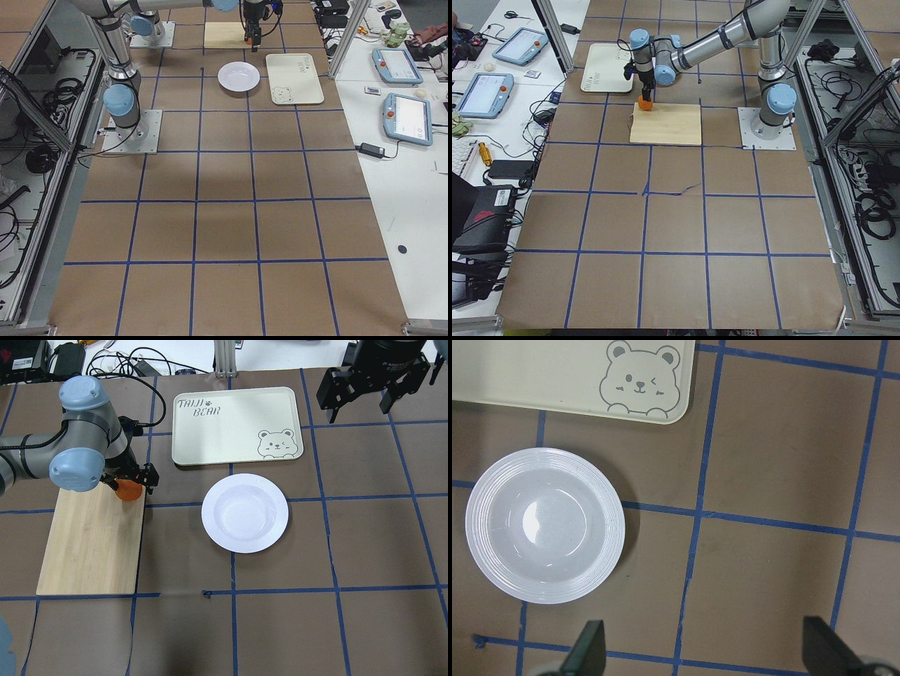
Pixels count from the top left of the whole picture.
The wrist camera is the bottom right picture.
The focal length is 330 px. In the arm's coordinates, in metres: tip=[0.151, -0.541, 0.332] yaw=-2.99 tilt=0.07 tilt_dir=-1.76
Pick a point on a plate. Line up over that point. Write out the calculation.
Plate: at (546, 525)
Going straight down, the gripper lands at: (681, 536)
Offset right in the picture ≈ -0.200 m
Offset up in the picture ≈ 0.022 m
Picture right, in the arm's axes = (cos(yaw), sin(yaw)) = (cos(-2.99), sin(-2.99)) = (-0.989, -0.151)
Picture up, in the arm's axes = (-sin(yaw), cos(yaw)) = (0.151, -0.989)
Move = offset right × picture right + offset up × picture up = -0.200 × (-0.989, -0.151) + 0.022 × (0.151, -0.989) = (0.201, 0.008) m
Goal = tip + move = (0.151, -0.541) + (0.201, 0.008) = (0.352, -0.533) m
Distance to move = √(0.201² + 0.008²) = 0.201 m
Lined up to begin with (within 0.02 m)? 0.201 ≥ 0.02, so no
